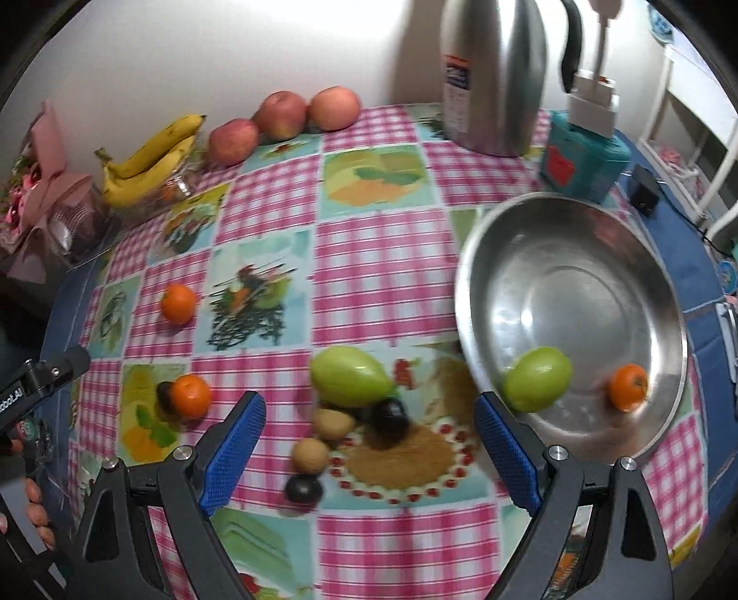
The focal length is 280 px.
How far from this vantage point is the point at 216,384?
0.212 metres

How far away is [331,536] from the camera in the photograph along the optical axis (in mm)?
153

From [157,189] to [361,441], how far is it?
424mm

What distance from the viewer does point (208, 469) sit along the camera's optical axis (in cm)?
6.1

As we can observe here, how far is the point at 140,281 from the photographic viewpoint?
28.2 centimetres

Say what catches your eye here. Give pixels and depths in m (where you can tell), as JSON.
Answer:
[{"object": "orange", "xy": [627, 387]}, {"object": "green fruit", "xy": [537, 380], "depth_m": 0.145}, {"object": "steel jug", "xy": [491, 74]}, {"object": "teal box", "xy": [583, 157], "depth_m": 0.176}, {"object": "steel bowl", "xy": [576, 259], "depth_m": 0.207}]

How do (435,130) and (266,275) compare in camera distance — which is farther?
(435,130)

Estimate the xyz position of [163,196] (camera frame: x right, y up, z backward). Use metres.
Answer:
(-0.308, 0.183, -0.317)

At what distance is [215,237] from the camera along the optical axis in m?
0.281

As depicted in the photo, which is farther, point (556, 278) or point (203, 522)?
point (556, 278)

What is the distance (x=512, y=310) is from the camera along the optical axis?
0.199 metres

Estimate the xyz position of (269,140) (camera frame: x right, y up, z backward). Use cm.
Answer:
(-15.2, 27.4, -35.6)

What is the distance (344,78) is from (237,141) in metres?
0.185

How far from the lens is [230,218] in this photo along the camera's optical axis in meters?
0.287

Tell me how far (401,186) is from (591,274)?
0.207 metres

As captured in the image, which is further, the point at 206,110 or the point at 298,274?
the point at 206,110

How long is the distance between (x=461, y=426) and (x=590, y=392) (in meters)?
0.111

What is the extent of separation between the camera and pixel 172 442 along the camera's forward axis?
0.194 meters
